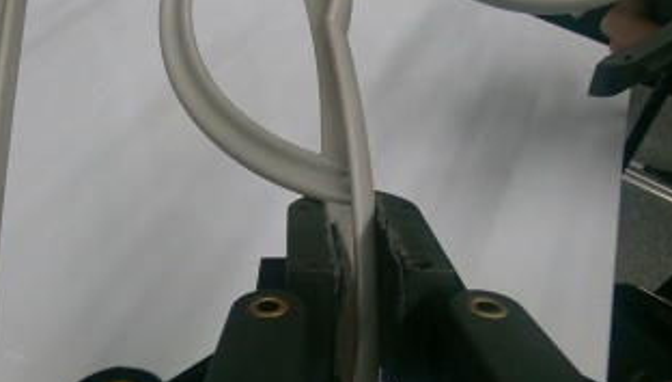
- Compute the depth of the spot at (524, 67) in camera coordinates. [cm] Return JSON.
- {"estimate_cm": 41.9}
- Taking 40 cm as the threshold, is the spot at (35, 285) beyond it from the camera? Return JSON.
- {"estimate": false}
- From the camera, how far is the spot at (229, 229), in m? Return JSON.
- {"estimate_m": 0.265}
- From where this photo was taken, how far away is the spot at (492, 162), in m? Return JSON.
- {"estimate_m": 0.342}
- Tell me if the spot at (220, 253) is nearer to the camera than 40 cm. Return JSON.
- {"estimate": true}
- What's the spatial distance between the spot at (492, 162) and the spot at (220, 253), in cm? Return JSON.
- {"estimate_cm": 20.3}
